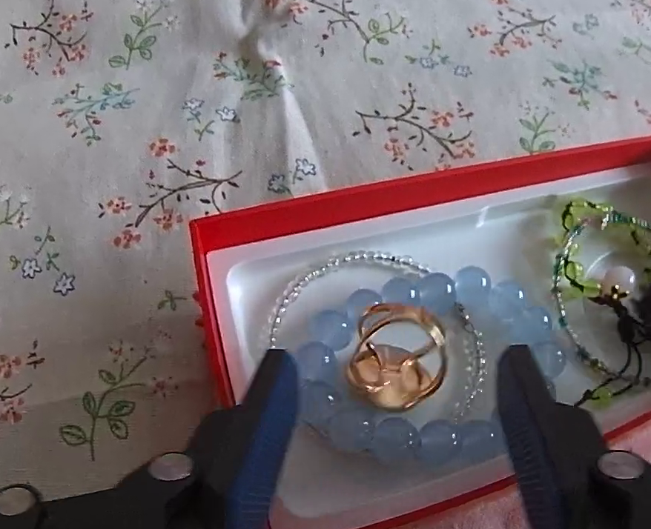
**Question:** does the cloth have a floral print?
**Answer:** yes, it does

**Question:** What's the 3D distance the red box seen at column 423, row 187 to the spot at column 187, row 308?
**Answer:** 9.8 cm

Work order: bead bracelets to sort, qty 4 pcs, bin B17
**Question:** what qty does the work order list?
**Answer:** 4 pcs

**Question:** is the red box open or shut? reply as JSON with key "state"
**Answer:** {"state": "open"}

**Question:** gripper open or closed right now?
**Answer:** open

